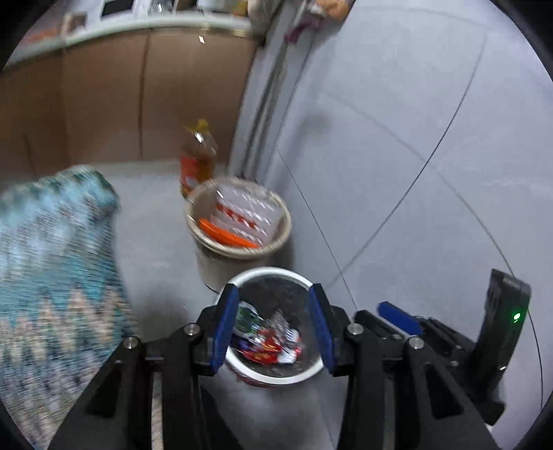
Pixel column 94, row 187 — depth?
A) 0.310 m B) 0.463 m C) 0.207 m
C

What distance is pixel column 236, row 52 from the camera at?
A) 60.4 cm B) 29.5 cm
A

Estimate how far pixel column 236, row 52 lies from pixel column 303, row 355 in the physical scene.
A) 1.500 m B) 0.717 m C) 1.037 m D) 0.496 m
C

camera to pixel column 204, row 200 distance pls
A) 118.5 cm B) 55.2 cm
B

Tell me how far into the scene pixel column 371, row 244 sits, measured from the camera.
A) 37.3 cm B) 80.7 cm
A

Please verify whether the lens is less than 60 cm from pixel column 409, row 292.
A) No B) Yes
B

